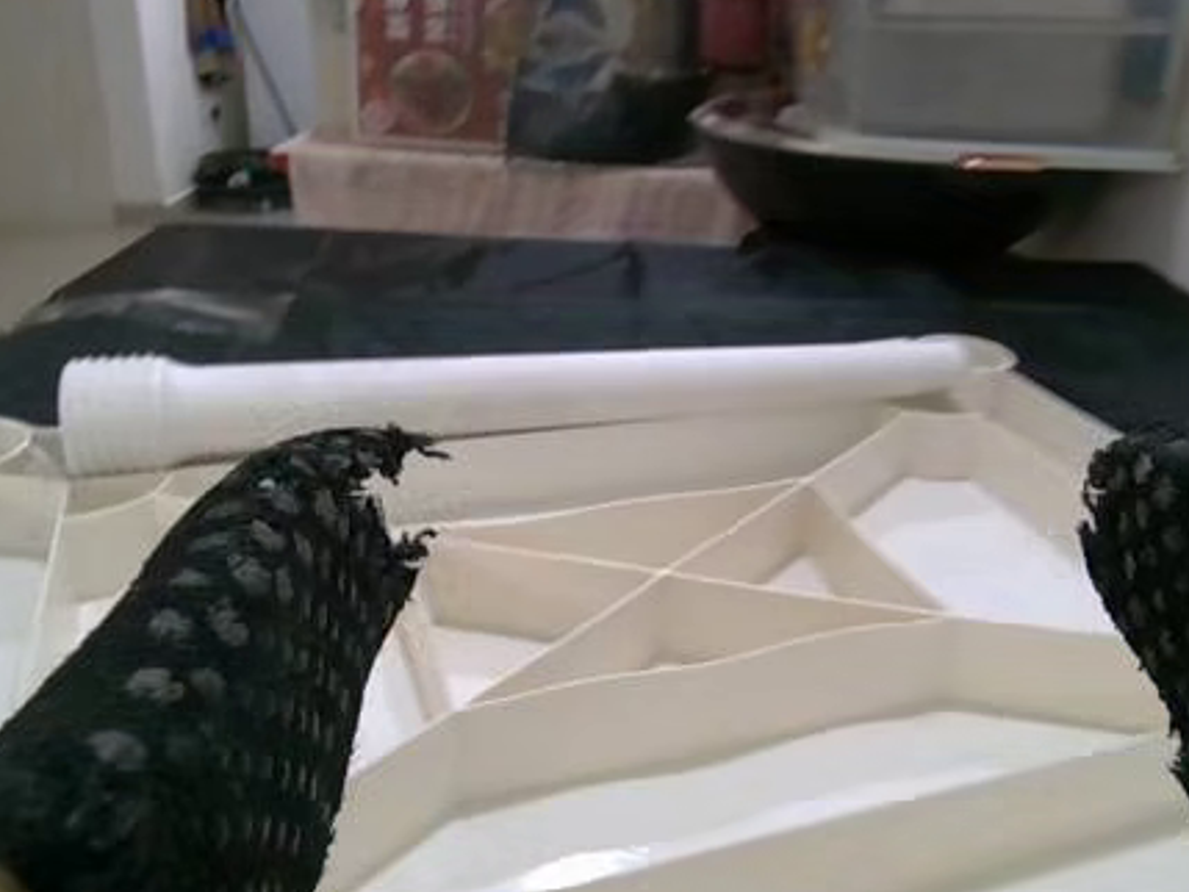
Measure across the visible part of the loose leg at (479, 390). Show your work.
Actual size ≈ 42.1 cm
Edges: (58, 420), (1009, 353)
Size in the image = √((1009 - 58)² + (420 - 353)²) = 953 px
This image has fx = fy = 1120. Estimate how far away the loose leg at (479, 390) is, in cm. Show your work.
Distance = focal length × actual size / size in the image = 1120 × 42.1 / 953 = 49.5 cm
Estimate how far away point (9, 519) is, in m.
0.405
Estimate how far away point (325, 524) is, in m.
0.085
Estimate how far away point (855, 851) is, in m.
0.259
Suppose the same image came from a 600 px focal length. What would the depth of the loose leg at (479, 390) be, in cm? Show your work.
Distance = focal length × actual size / size in the image = 600 × 42.1 / 953 = 26.5 cm
